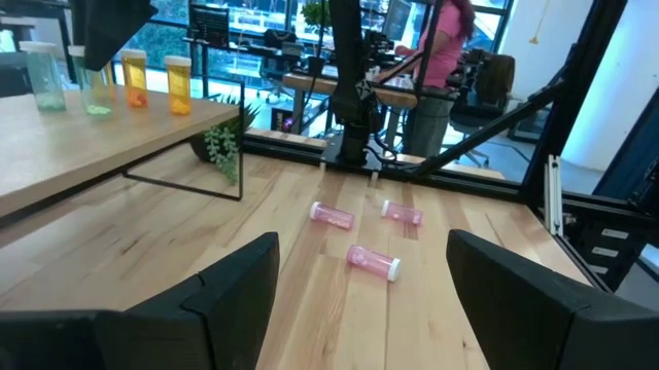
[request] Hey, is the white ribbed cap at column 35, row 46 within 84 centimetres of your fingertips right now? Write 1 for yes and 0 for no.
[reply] 1
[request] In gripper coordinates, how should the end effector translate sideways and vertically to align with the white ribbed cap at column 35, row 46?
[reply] left: 28.4 centimetres, up: 7.4 centimetres
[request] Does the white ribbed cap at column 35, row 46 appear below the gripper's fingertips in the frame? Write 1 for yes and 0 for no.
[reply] 0
